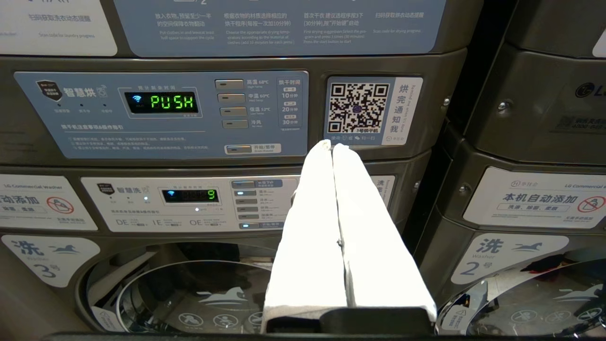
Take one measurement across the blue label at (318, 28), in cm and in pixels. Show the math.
Actual size: about 28.1 cm
Opposite edges: (123, 28), (438, 28)
Apparent size = 438 - 123 = 315 px
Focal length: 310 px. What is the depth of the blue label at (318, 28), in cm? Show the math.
Depth = focal length * actual size / apparent size = 310 * 28.1 / 315 = 27.7 cm
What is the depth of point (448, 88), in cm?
34.5
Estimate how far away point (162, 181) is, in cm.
38.4
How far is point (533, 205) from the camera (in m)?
0.438
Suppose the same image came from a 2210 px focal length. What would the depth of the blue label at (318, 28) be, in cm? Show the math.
Depth = focal length * actual size / apparent size = 2210 * 28.1 / 315 = 197.1 cm
